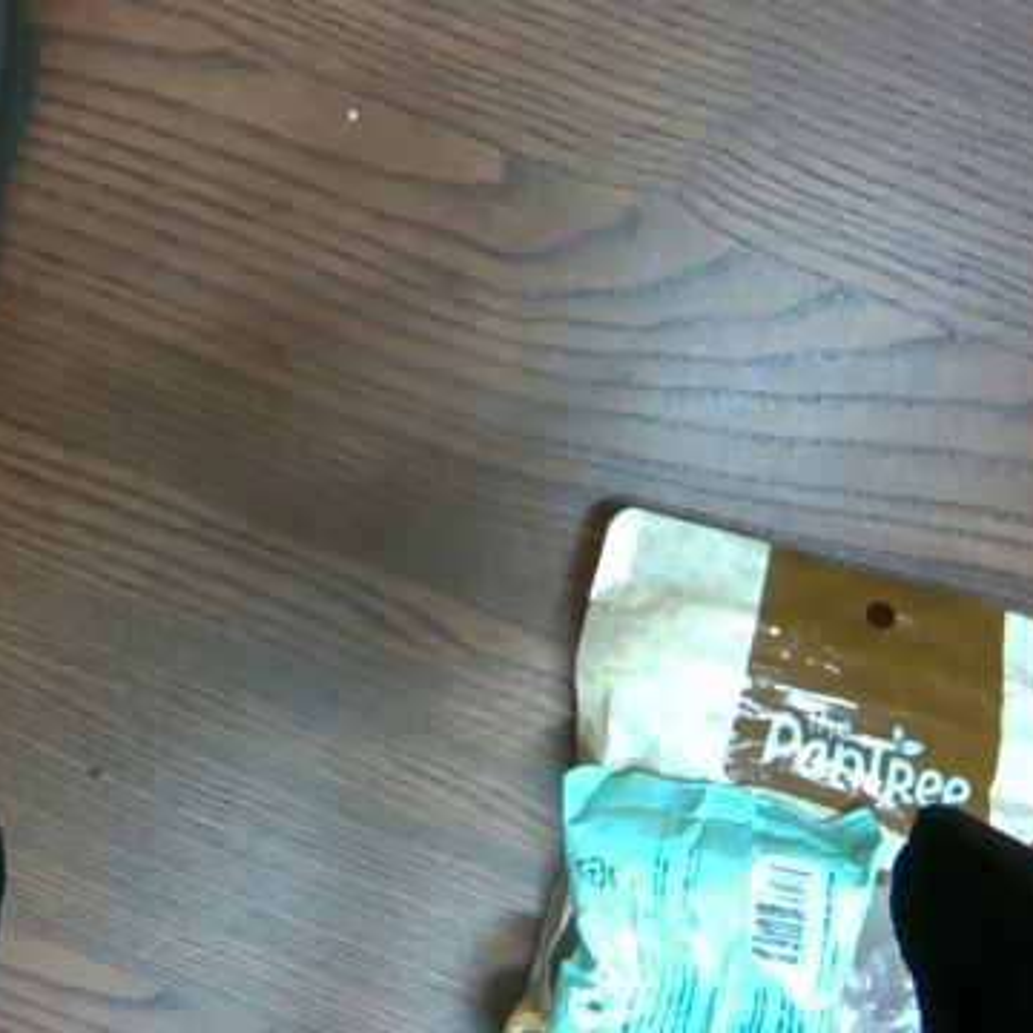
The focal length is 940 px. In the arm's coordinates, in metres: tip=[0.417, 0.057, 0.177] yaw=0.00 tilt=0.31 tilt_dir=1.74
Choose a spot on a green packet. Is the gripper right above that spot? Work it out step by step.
Green packet: at (721, 879)
Where the gripper would land: (464, 540)
Offset right in the image ≈ 0.067 m
Offset up in the image ≈ -0.078 m
Image right, in the arm's axes = (cos(yaw), sin(yaw)) = (cos(0.00), sin(0.00)) = (1.000, 0.000)
Image up, in the arm's axes = (-sin(yaw), cos(yaw)) = (0.000, 1.000)
Move = offset right · image right + offset up · image up = 0.067 · (1.000, 0.000) + (-0.078) · (0.000, 1.000) = (0.067, -0.078) m
New position = tip + move = (0.417, 0.057) + (0.067, -0.078) = (0.484, -0.021) m
Length of the move = √(0.067² + (-0.078)²) = 0.103 m
Lined up (within 0.02 m)? 0.103 ≥ 0.02, so no
